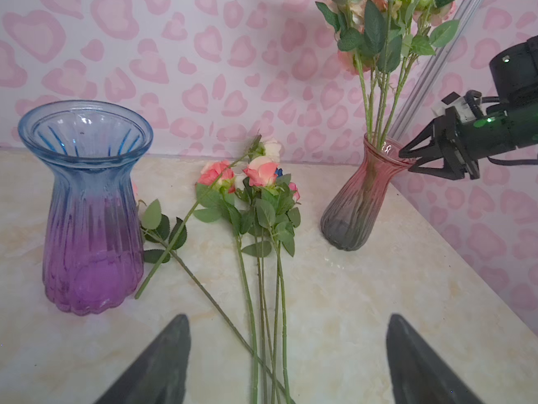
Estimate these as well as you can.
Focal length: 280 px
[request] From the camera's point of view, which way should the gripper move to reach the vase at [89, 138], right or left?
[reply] Left
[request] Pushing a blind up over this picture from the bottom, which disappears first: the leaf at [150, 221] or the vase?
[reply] The leaf
